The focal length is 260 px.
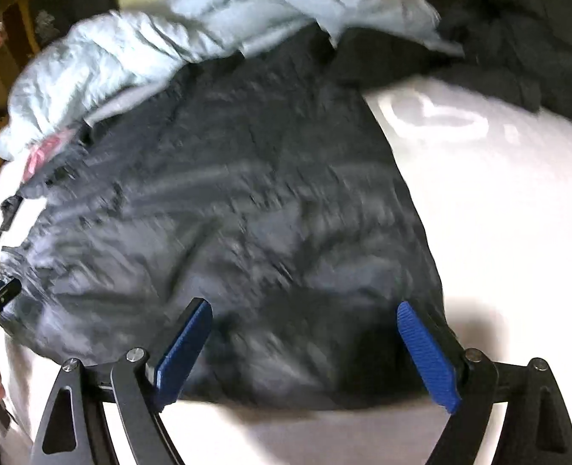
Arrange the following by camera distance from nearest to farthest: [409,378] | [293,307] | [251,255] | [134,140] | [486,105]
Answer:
[409,378]
[293,307]
[251,255]
[486,105]
[134,140]

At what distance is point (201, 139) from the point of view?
26.7 centimetres

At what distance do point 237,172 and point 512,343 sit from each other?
0.777ft

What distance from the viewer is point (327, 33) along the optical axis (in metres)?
0.319

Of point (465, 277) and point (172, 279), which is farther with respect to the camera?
point (172, 279)

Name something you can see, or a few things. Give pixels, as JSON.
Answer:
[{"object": "dark grey garment", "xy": [531, 41]}]

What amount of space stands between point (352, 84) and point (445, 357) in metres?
0.294

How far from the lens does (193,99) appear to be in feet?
1.219

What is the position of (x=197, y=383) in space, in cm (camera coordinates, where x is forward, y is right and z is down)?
(12.3, -5.1, 8.4)

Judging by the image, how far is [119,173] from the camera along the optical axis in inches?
10.99

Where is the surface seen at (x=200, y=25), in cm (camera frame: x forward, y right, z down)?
(48.7, -23.1, -52.6)

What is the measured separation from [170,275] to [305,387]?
0.361 feet

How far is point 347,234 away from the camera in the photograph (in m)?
0.153

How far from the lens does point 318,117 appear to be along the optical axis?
9.69 inches

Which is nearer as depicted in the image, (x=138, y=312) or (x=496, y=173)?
(x=138, y=312)

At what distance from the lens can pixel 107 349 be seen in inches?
5.49

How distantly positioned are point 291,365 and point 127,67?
836 mm

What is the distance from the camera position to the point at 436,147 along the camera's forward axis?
210 millimetres
